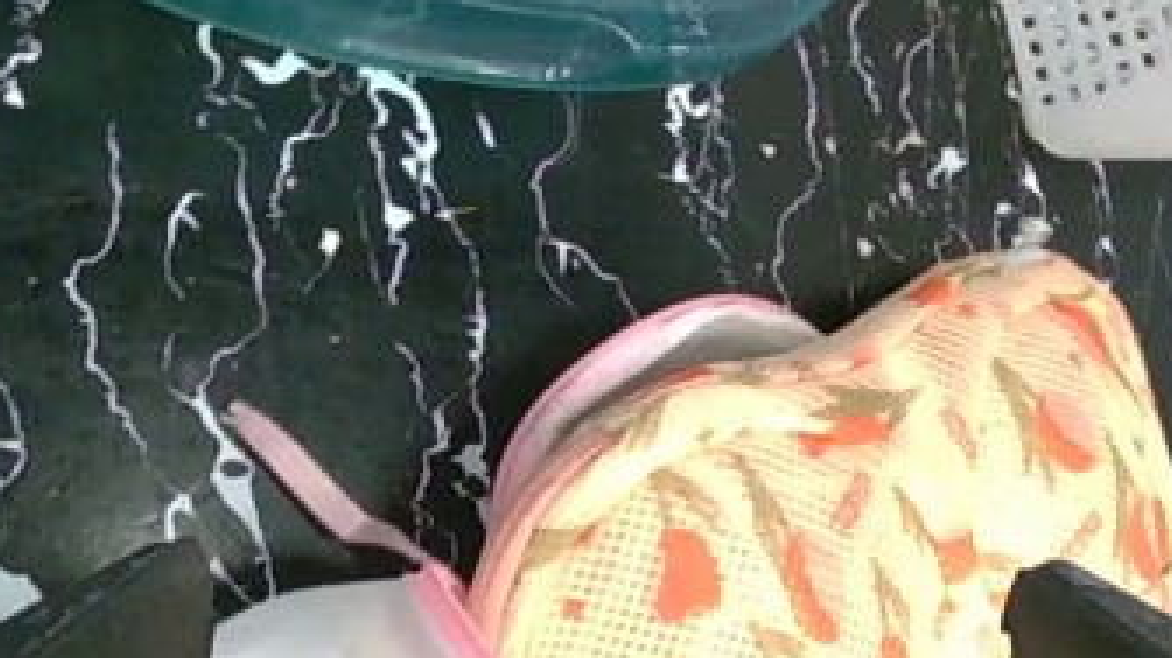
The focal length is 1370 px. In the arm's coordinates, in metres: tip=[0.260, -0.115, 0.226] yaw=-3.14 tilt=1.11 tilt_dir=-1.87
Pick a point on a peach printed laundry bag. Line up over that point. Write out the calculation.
Peach printed laundry bag: pixel (757, 547)
Spot straight below the gripper: (154, 595)
Error right in the image ≈ 0.127 m
Error up in the image ≈ 0.014 m
Image right, in the arm's axes = (cos(yaw), sin(yaw)) = (cos(-3.14), sin(-3.14)) = (-1.000, -0.002)
Image up, in the arm's axes = (-sin(yaw), cos(yaw)) = (0.002, -1.000)
Move = error right · image right + error up · image up = 0.127 · (-1.000, -0.002) + 0.014 · (0.002, -1.000) = (-0.127, -0.014) m
Goal = tip + move = (0.260, -0.115) + (-0.127, -0.014) = (0.133, -0.129) m
Distance to move = √((-0.127)² + (-0.014)²) = 0.128 m
Lined up to begin with (within 0.02 m)? 0.128 ≥ 0.02, so no
